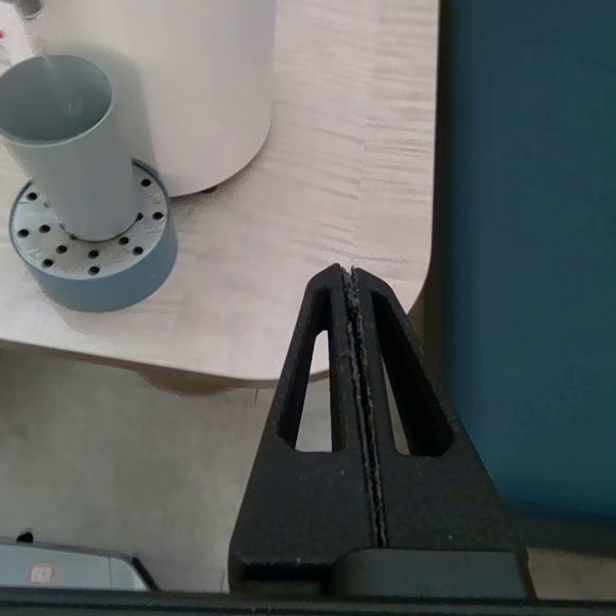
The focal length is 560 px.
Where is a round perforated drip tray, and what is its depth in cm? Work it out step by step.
Location: (97, 276)
Edges: (20, 257), (171, 225)
Size in pixels = √((171 - 20)² + (257 - 225)²) = 154 px
True size ≈ 11.1 cm
Depth = focal length × true size / size in pixels = 560 × 11.1 / 154 = 40.4 cm
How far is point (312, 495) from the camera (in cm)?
7.8
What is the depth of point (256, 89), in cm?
43.4
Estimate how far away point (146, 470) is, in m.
1.094
